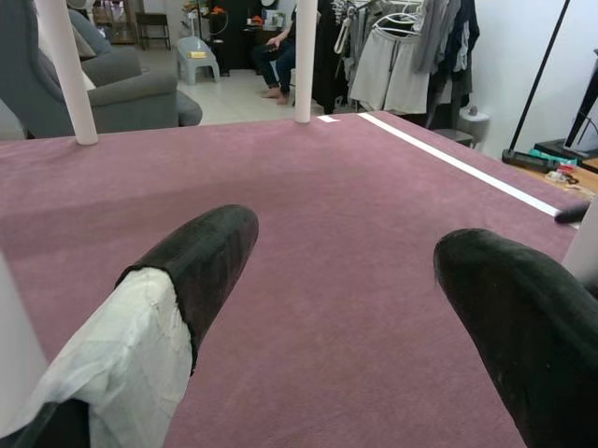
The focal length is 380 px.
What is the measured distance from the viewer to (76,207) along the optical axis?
40.9cm

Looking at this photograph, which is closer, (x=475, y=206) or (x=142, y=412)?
(x=142, y=412)

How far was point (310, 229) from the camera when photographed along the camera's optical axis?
378 mm

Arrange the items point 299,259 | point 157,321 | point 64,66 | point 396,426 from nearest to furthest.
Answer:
1. point 157,321
2. point 396,426
3. point 299,259
4. point 64,66

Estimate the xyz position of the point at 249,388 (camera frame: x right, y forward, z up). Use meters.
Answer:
(-0.033, 0.223, -0.098)

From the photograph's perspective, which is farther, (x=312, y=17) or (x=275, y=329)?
(x=312, y=17)

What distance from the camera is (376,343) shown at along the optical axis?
0.829 feet

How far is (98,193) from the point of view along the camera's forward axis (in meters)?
0.440

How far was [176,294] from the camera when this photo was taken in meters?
0.066

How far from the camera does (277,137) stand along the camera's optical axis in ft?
2.105

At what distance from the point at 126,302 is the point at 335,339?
0.211 meters

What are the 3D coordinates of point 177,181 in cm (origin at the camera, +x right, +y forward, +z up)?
(-15.9, 47.2, 4.9)

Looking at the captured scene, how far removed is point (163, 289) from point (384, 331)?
22.3cm

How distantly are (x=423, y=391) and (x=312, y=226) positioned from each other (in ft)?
0.644

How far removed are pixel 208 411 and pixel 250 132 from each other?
1.723 ft

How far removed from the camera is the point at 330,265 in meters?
0.327

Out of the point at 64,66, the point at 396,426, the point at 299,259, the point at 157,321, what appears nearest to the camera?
the point at 157,321

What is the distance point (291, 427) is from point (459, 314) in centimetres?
14.6

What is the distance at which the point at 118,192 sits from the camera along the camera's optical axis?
44.4cm

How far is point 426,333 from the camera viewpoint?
0.261 meters

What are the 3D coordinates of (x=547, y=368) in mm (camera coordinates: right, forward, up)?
(41, 64, -25)

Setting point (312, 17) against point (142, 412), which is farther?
point (312, 17)

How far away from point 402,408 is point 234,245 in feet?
0.577
